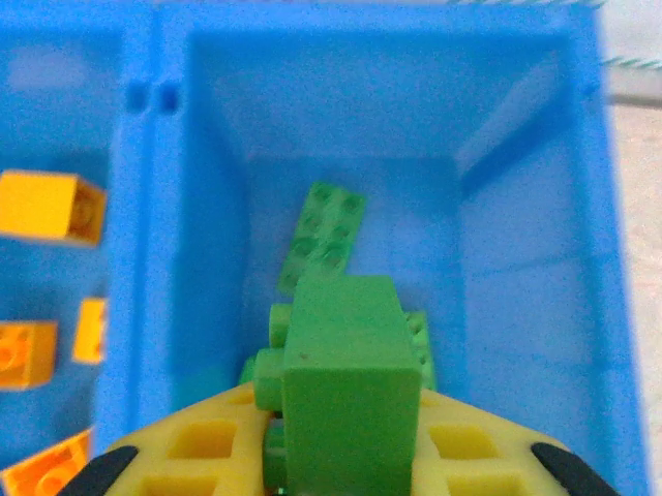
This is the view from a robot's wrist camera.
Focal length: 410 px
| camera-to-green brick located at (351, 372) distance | 56 millimetres |
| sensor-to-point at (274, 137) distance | 213 millimetres |
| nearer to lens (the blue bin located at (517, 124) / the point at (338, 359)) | the point at (338, 359) |
